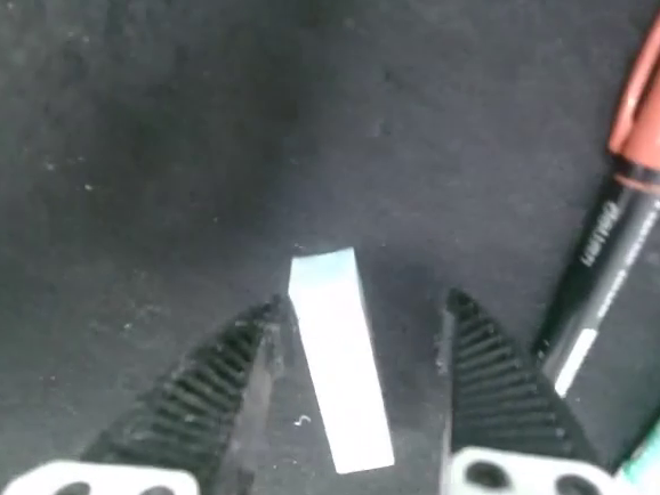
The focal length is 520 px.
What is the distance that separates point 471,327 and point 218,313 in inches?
2.49

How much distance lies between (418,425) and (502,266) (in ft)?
0.18

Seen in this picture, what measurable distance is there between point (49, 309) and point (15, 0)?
7.4cm

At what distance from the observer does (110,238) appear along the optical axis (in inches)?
4.91

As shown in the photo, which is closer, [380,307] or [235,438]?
[235,438]

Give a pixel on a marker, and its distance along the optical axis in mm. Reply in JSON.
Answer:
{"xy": [627, 218], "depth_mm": 107}

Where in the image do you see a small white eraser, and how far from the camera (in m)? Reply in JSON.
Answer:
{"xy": [338, 362], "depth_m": 0.121}

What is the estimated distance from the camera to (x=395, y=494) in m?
0.16

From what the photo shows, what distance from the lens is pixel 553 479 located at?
76 mm

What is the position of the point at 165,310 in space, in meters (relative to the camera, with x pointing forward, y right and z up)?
(0.134, -0.043, -0.016)

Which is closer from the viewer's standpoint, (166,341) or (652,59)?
(652,59)

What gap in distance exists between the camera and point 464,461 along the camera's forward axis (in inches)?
3.08

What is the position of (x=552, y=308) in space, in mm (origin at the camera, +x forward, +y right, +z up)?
(128, 55, -15)

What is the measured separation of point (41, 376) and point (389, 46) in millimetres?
127

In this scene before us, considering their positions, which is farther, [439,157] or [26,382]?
[26,382]

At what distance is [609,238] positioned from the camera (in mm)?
110

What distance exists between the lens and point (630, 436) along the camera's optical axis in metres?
0.15

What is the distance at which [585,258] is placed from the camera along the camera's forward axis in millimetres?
116

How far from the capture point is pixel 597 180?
4.52 inches
